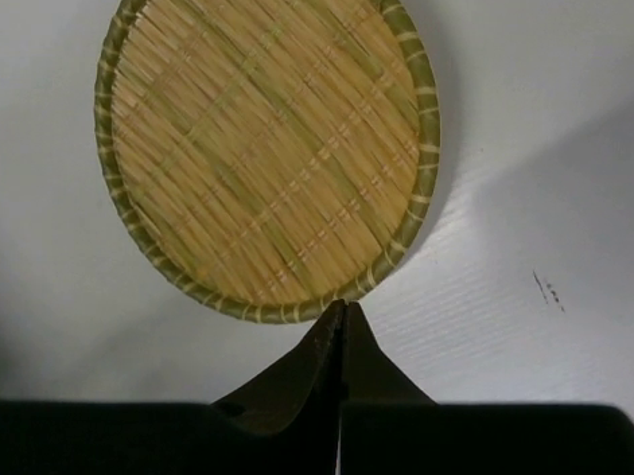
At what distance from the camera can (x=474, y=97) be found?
217mm

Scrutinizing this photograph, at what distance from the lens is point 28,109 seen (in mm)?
324

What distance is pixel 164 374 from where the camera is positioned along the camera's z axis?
1.075 feet

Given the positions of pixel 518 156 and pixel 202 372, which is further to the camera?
pixel 202 372

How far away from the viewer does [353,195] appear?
0.775 feet

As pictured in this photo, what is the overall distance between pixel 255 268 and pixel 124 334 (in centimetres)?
12.1

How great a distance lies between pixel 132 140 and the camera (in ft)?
0.910

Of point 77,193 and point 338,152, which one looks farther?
point 77,193

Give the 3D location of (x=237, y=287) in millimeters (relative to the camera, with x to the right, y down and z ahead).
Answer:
(-39, 25, 268)

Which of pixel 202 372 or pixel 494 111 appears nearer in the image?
pixel 494 111

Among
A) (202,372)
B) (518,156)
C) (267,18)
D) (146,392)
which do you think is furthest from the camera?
(146,392)

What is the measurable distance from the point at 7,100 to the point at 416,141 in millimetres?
255

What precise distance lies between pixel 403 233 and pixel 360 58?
0.075 meters

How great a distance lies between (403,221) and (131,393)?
22.4cm

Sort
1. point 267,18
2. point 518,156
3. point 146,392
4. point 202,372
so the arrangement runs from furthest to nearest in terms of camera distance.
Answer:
point 146,392, point 202,372, point 267,18, point 518,156

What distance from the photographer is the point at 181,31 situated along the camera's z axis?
0.254m

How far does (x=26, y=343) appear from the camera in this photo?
37.4 cm

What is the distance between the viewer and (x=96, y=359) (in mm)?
350

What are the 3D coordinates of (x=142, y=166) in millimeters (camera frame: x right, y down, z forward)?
(-89, -36, 279)

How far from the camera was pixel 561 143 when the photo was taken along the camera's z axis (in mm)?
207

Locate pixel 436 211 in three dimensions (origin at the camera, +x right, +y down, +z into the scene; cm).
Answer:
(5.4, -1.1, 23.5)

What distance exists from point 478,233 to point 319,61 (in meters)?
0.102

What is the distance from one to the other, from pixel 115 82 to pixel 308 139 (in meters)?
0.105
